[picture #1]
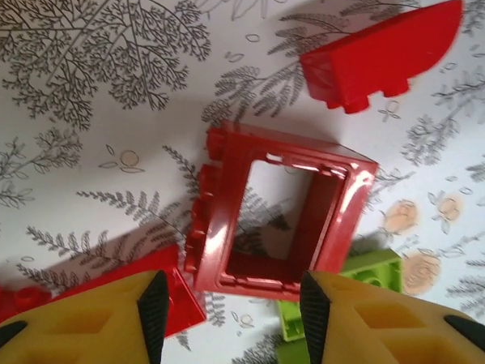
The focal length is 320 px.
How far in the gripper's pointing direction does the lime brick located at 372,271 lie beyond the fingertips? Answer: 5.2 cm
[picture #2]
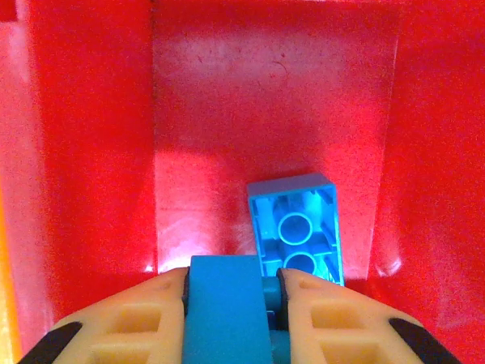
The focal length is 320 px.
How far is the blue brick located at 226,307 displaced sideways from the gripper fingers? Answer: Left 0.2 cm
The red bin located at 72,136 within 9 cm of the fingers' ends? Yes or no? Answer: Yes
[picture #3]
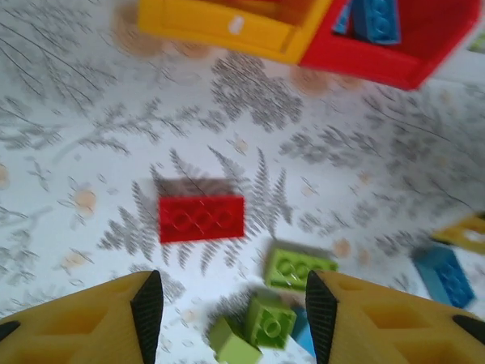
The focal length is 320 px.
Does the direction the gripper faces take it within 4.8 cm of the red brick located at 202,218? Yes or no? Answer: No
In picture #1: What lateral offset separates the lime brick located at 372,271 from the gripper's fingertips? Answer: Right 7.1 cm
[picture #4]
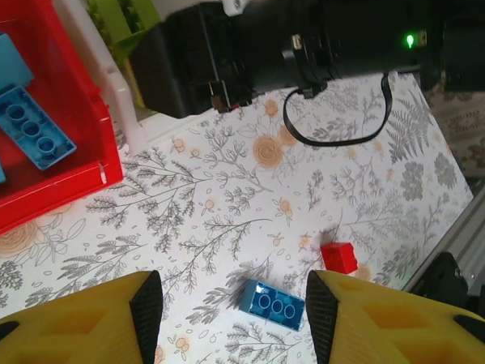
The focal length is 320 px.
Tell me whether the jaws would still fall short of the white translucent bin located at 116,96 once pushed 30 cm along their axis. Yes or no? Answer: No
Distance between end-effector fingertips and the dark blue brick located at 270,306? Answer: 24.3 cm
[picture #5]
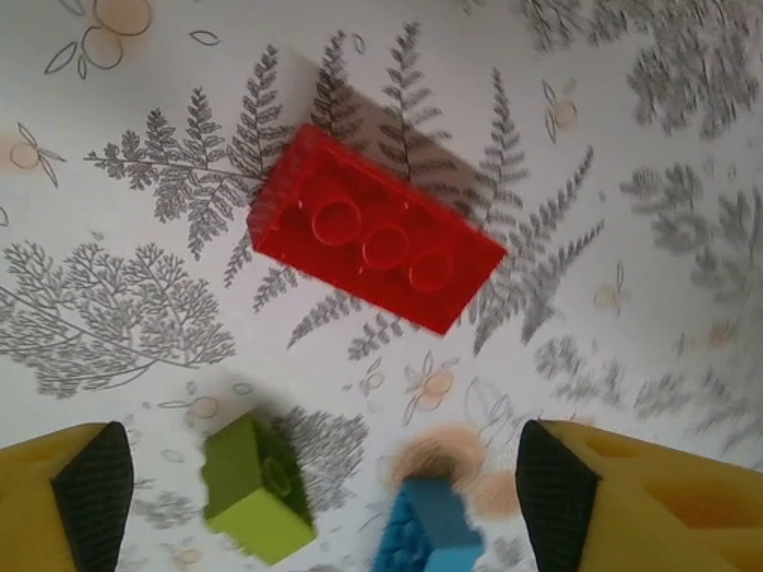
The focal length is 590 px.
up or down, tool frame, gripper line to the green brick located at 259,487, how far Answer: Down 6.7 cm
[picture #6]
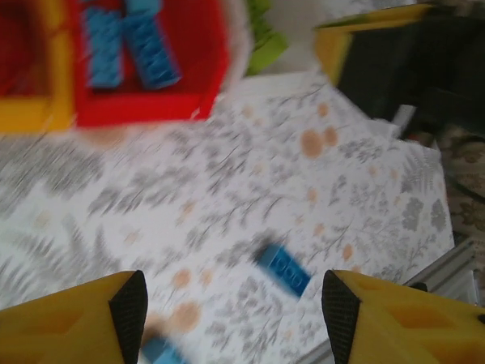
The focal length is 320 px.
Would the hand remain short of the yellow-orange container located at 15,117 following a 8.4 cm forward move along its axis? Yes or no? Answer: Yes
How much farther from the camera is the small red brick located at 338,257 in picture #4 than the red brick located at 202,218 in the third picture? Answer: 12.3 cm
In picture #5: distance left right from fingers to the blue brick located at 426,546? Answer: Right 3.9 cm
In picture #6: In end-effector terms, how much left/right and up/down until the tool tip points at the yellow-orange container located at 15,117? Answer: Left 14.8 cm; up 1.1 cm
